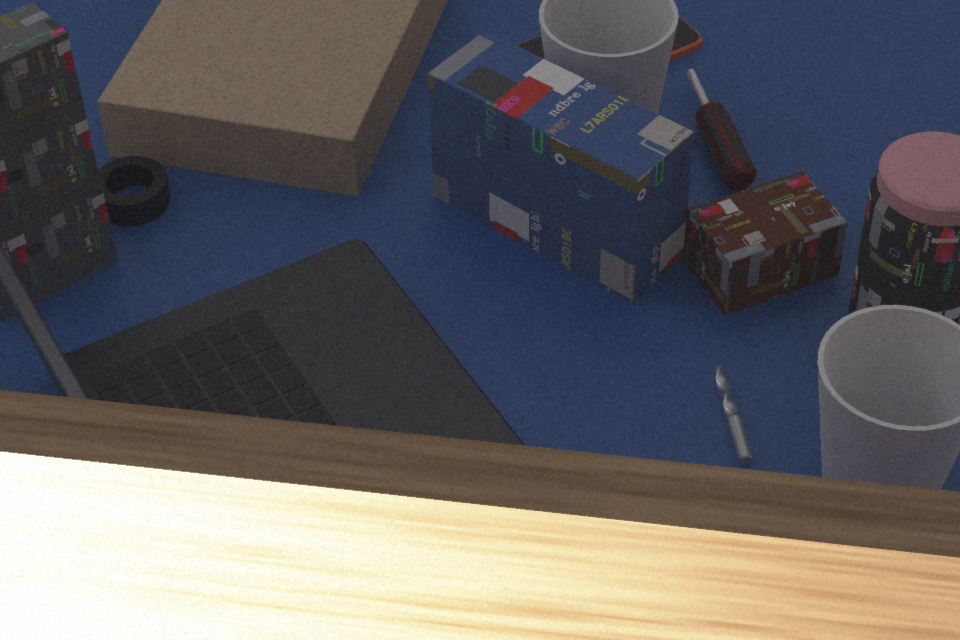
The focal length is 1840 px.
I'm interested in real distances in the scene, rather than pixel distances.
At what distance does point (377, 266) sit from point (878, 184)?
1.045 ft

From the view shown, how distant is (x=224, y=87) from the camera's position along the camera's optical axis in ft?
4.08

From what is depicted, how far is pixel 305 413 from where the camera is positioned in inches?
42.76

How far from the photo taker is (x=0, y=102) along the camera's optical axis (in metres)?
1.06

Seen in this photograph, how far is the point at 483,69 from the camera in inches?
45.74

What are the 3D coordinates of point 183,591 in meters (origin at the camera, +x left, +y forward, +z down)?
(0.079, 0.489, 0.072)

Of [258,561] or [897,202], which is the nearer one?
[258,561]

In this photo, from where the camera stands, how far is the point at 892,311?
101.5 cm

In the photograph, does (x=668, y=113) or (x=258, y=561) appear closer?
(x=258, y=561)

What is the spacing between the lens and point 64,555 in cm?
48.6

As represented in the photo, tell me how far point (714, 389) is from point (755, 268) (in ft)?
0.27

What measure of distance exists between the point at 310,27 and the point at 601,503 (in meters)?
0.89

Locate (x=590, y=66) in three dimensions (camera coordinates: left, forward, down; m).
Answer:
(-0.070, 1.166, -0.160)

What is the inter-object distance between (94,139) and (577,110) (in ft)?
1.19

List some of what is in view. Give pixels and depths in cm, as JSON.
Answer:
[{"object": "box", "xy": [560, 164], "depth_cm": 112.6}]

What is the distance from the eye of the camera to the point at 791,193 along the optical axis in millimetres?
1161

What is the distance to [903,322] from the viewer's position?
101.9cm

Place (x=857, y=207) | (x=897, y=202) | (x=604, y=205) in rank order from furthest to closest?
1. (x=857, y=207)
2. (x=604, y=205)
3. (x=897, y=202)
